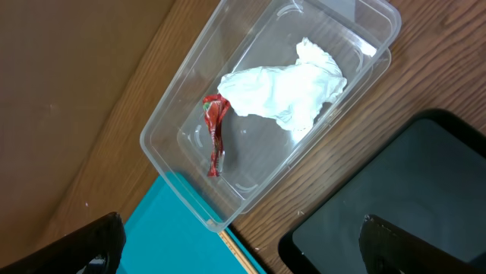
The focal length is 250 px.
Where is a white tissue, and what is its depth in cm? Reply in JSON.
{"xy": [282, 93], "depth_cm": 33.6}
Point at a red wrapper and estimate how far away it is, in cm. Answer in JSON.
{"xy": [216, 105], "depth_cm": 39.7}
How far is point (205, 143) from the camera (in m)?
0.437
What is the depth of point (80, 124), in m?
0.520
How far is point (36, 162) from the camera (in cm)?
51.0
